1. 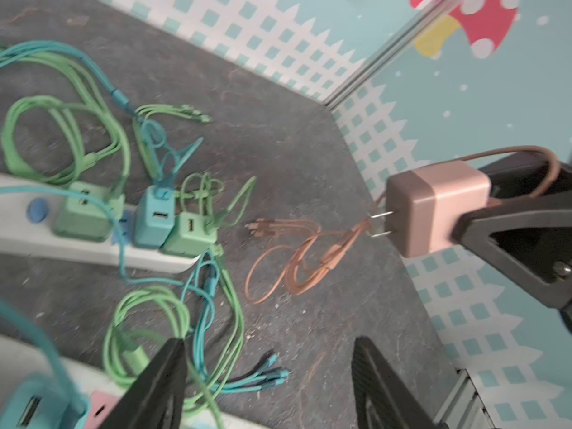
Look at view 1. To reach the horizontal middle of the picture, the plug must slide right.
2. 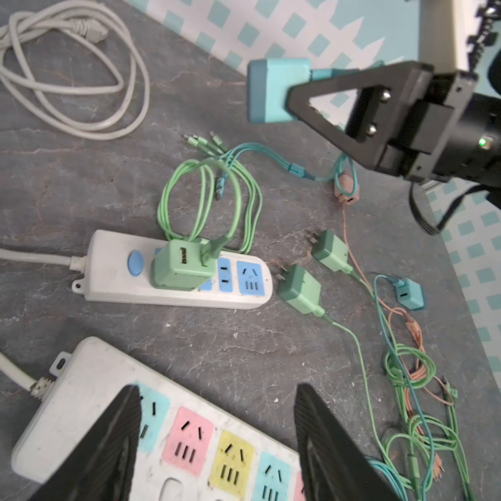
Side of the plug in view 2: right.
